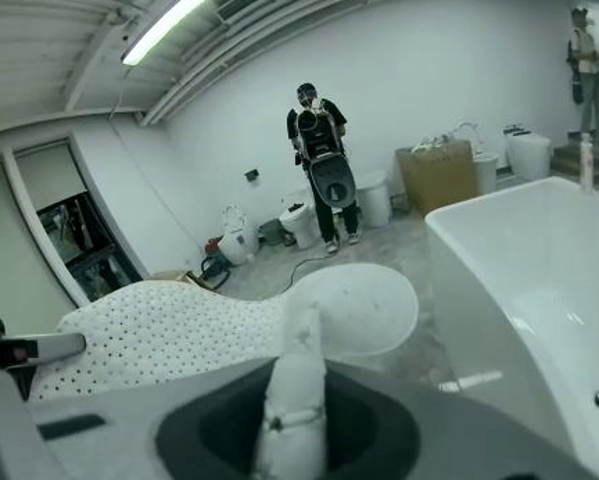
depth check: the point at (x=142, y=258) vs the point at (x=226, y=204), which is farther
A) the point at (x=226, y=204)
B) the point at (x=142, y=258)
A)
4 m: is the point at (x=290, y=219) farther than that from the camera?
A) Yes
B) No
B)
What depth does the camera see the point at (x=287, y=236) at?
A) 2.81 m
B) 4.57 m
A)
From where this photo was taken, how far away is the point at (x=366, y=79)?
A) 1.02 m
B) 0.49 m
C) 2.15 m
D) 0.23 m
C)
How far is the point at (x=121, y=240) from where the picture was taken?
A) 0.72 m
B) 1.21 m
C) 2.04 m
D) 0.43 m
C)
The point at (x=186, y=253) is less than 1.2 m from camera, true?
A) Yes
B) No
B)
